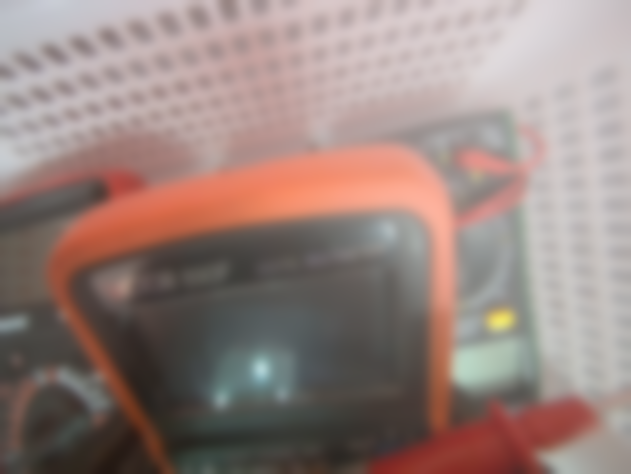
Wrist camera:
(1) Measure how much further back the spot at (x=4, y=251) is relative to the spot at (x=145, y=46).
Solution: about 2.4 cm
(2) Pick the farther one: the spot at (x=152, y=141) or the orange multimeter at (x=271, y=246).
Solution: the spot at (x=152, y=141)
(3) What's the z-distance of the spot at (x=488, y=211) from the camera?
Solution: about 13.8 cm
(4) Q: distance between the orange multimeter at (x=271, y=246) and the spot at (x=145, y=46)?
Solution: about 9.6 cm
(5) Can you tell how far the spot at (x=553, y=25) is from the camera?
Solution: about 12.6 cm
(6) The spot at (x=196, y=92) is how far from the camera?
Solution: about 11.8 cm
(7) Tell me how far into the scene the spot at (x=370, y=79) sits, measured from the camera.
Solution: about 13.8 cm
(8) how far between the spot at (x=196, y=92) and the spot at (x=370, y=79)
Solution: about 8.6 cm
